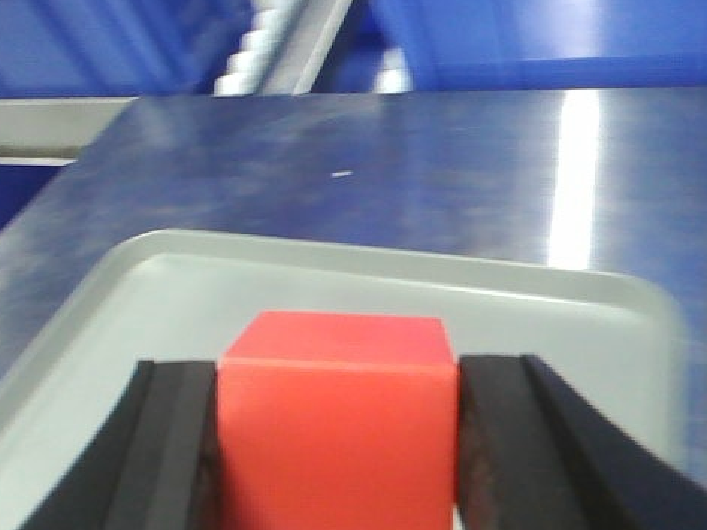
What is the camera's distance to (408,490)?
4.27 inches

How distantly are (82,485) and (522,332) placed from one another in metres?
0.320

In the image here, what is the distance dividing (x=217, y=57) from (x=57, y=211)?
0.239 m

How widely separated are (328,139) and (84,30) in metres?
0.278

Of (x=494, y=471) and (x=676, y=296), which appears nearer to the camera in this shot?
(x=494, y=471)

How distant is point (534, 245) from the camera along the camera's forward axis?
42.4 cm

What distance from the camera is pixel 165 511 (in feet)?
0.274

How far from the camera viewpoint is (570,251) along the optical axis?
41.4cm

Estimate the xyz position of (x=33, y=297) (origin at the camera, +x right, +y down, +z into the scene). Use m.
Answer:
(-0.220, 0.022, 0.512)

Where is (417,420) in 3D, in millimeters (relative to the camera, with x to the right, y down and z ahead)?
(9, 22, 106)

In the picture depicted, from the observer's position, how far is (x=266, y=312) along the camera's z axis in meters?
0.134

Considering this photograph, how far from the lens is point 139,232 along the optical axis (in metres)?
0.528

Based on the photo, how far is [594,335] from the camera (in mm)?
372

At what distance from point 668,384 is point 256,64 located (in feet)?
1.611

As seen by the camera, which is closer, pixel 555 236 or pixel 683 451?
pixel 683 451

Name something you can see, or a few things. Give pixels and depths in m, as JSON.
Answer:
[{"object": "grey tray", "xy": [531, 324], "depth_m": 0.385}, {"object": "red block", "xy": [334, 448], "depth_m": 0.106}]

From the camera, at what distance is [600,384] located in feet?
1.161
